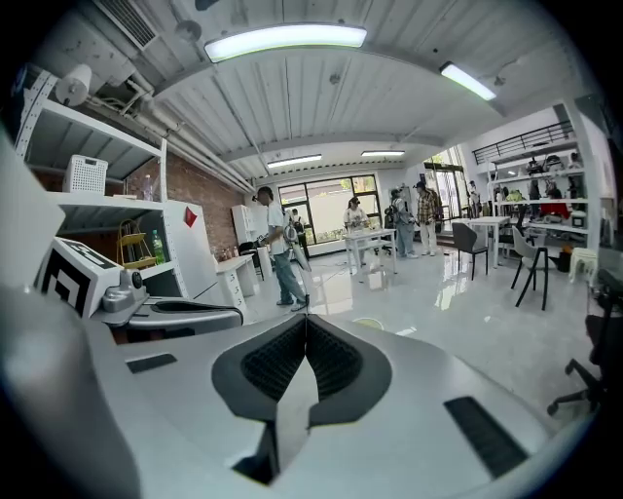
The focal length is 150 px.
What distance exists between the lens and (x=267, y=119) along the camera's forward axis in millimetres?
1874

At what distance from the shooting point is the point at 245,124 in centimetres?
185.6

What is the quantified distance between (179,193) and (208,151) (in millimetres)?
770

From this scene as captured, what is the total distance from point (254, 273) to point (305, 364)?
2.247 meters

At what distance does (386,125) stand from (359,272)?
9.881 ft

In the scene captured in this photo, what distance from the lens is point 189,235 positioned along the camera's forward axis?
3.637 feet

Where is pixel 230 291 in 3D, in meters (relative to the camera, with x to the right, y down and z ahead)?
(-1.035, 0.612, 1.761)

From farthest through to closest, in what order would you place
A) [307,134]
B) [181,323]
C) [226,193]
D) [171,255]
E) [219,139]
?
[226,193] → [307,134] → [219,139] → [171,255] → [181,323]

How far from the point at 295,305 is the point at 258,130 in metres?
2.910

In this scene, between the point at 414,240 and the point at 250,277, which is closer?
the point at 250,277

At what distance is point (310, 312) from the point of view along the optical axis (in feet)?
5.923

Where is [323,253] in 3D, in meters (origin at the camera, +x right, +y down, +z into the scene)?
(0.490, 0.277, 4.817)

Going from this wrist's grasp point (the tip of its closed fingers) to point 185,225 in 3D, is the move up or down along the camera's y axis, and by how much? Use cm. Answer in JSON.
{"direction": "up", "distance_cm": 22.8}

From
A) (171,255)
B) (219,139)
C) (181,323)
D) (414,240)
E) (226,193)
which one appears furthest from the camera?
(414,240)

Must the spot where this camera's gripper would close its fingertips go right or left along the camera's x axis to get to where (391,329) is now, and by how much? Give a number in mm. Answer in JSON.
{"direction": "right", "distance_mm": 801}

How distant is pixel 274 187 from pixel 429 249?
4.514 metres

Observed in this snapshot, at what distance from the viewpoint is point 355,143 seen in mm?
2724

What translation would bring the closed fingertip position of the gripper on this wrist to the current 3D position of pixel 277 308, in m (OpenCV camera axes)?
(-0.444, 0.868, 1.925)

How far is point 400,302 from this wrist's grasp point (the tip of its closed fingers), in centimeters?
195.3

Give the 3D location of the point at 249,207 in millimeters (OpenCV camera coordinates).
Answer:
(-1863, -1210, 4385)

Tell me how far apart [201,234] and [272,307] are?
1411 millimetres

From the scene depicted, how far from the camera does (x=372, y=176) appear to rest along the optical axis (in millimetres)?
4332

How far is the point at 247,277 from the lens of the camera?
8.477 feet

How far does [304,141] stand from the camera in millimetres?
2570

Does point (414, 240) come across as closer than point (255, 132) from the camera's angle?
No

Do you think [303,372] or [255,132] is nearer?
[303,372]

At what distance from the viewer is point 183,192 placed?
1.721 m
